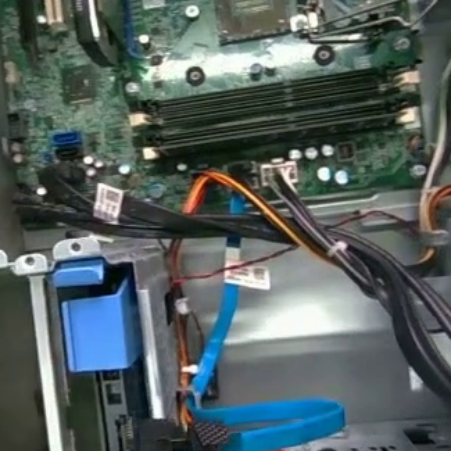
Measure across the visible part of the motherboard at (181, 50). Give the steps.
True size ≈ 25.2 cm
Opposite edges: (3, 50), (419, 50)
Apparent size = 419 - 3 = 416 px
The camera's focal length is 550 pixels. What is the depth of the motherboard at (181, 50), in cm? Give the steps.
Distance from the camera = focal length · true size / apparent size = 550 · 25.2 / 416 = 33.3 cm
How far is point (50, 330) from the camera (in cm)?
20.7
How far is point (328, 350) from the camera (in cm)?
33.9
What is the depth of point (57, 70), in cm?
34.8
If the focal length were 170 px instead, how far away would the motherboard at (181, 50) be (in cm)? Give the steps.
Distance from the camera = focal length · true size / apparent size = 170 · 25.2 / 416 = 10.3 cm
